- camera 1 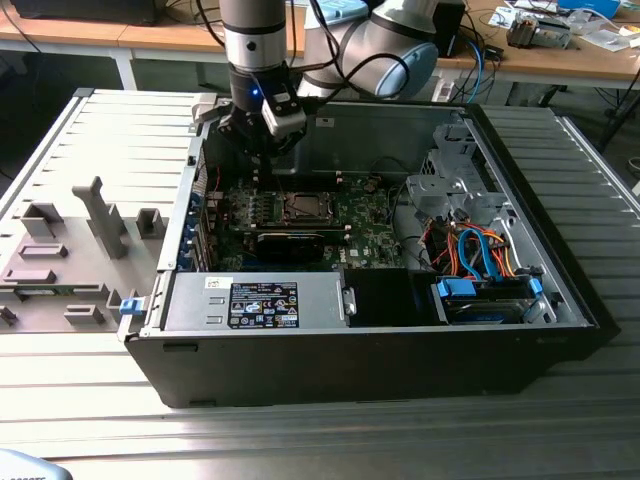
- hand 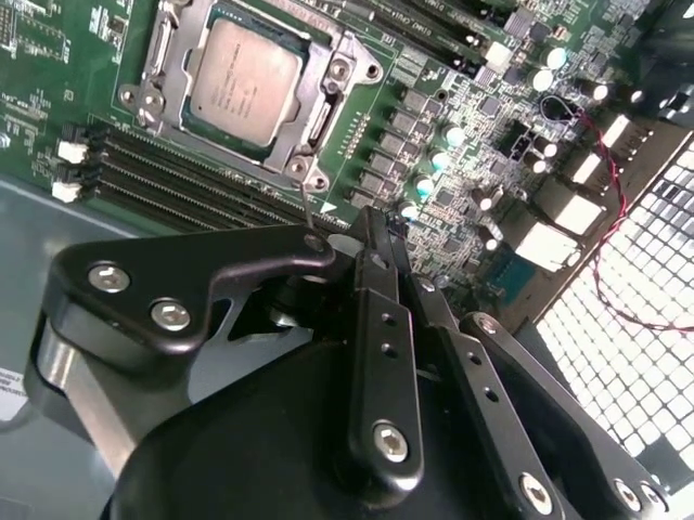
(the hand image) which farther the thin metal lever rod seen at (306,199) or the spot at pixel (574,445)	The thin metal lever rod seen at (306,199).
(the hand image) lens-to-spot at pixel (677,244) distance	15 centimeters.
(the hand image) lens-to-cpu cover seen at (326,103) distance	19 centimeters.
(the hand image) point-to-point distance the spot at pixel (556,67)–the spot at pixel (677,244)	8 centimeters.
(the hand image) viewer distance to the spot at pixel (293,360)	8 centimeters.
